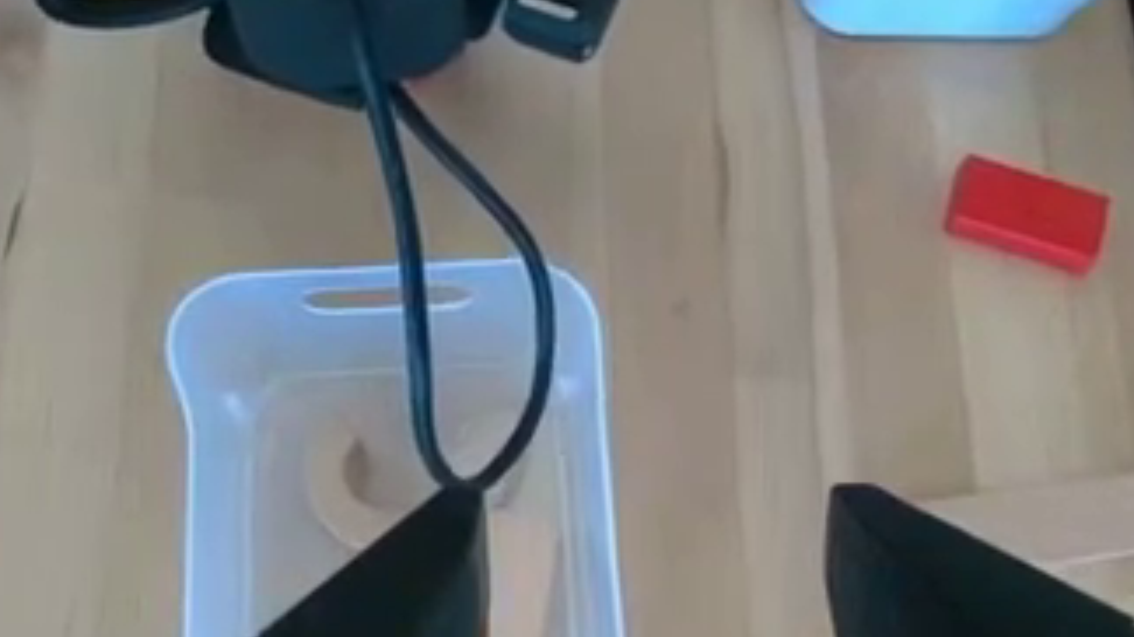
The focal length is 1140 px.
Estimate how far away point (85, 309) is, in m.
0.447
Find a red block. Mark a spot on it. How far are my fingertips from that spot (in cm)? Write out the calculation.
Where the fingertips would meet: at (671, 542), depth ≈ 10.9 cm
Red block: at (1020, 211), depth ≈ 46.5 cm
Forward = object depth − fingertip depth = 46.5 − 10.9 = 35.6 cm
Right of the fingertips ≈ 17.8 cm
Down from the fingertips ≈ -7.5 cm
Straight-line distance = √(forward² + right² + down²) = √(35.6² + 17.8² + (-7.5)²) = 40.5 cm
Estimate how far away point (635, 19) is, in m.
0.499
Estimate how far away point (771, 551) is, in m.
0.430
